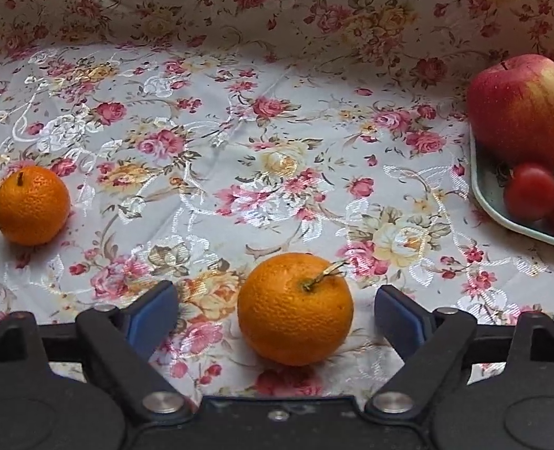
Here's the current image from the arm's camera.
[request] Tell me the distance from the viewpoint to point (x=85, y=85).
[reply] 10.3 inches
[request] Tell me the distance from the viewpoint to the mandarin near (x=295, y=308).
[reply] 5.1 inches
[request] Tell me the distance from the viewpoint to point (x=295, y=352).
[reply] 5.1 inches
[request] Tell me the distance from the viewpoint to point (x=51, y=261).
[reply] 6.6 inches
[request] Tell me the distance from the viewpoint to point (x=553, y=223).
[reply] 7.5 inches
